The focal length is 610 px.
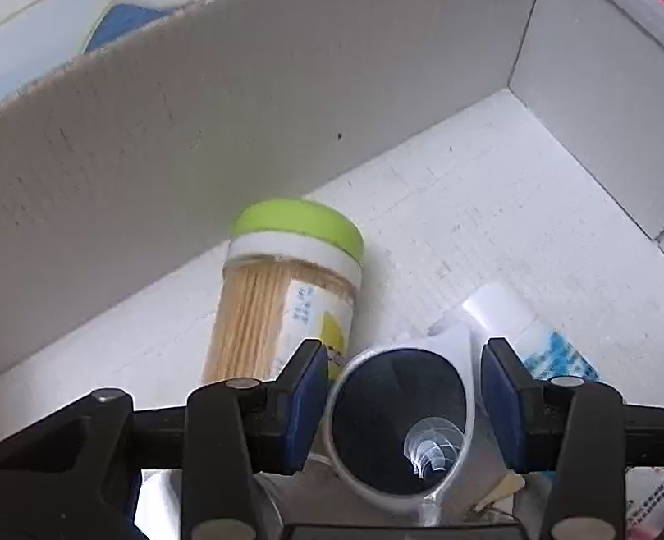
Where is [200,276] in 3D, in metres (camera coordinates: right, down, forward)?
(-0.050, 0.003, 0.232)

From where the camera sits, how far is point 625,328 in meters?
0.22

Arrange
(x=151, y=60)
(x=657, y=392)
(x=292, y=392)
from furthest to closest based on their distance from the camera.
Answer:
(x=657, y=392), (x=151, y=60), (x=292, y=392)

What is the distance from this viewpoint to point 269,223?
0.19 metres

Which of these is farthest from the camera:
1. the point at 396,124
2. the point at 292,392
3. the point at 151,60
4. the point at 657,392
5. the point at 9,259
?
the point at 396,124

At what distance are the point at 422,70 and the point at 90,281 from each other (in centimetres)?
14.5

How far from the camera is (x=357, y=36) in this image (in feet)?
0.61

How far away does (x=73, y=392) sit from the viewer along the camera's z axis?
8.40 inches

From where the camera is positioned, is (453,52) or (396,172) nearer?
(453,52)

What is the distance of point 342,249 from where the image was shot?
0.19 meters

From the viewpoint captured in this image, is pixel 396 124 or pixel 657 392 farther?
pixel 396 124

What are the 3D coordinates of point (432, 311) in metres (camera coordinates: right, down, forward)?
(0.037, 0.016, 0.227)

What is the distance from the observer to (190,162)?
0.19m

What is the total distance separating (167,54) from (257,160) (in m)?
0.06

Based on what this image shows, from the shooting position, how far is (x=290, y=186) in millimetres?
235

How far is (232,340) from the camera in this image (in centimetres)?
18.0

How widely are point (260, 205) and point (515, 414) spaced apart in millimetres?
113

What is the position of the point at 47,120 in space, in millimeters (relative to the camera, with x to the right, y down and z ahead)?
(-75, -37, 144)

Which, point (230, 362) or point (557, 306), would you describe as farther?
point (557, 306)

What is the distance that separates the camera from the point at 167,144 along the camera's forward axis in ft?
0.58

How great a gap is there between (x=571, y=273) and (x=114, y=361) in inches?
7.09

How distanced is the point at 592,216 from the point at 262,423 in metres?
0.19

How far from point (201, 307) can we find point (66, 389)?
6.2 cm
